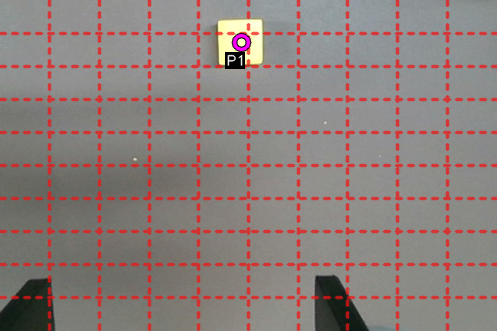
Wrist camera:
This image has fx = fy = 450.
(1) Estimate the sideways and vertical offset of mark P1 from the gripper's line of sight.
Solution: 45 millimeters to the right; 110 millimeters up
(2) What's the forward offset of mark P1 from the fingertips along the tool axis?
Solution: 349 millimeters
